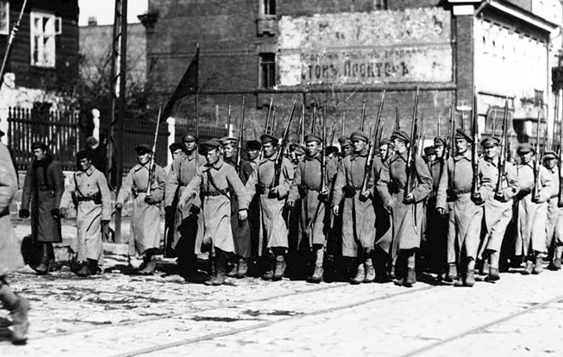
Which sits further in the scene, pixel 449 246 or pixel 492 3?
pixel 492 3

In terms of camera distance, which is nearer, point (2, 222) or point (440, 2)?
point (2, 222)

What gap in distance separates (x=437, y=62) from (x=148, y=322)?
105ft

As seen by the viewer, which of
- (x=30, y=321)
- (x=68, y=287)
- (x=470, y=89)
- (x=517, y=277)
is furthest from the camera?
(x=470, y=89)

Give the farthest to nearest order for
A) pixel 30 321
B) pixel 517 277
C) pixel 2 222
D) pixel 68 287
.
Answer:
pixel 517 277 → pixel 68 287 → pixel 30 321 → pixel 2 222

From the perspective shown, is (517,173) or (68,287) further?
(517,173)

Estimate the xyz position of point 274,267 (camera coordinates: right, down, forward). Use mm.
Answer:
(-96, 1182, 14035)

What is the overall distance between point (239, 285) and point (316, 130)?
2122 cm

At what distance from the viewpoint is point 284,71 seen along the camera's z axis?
42.5 m

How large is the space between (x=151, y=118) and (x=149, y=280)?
24.6 m

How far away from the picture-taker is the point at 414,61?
133 ft

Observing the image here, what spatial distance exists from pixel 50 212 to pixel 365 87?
2785 centimetres

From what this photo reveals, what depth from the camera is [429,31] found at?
40397mm

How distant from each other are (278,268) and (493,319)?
14.2 ft

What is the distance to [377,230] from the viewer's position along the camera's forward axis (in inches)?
546

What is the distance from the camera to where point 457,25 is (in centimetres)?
3992

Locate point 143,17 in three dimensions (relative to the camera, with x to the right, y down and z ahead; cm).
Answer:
(-596, -697, 4550)

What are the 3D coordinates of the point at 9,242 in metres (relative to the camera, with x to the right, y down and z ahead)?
(-2.05, 0.48, 7.97)

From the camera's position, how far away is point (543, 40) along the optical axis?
49.1m

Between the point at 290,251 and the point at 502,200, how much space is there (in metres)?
2.97

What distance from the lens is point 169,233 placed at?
47.8ft

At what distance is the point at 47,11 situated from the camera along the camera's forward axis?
32.5 meters

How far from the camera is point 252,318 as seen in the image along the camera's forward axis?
10.0m
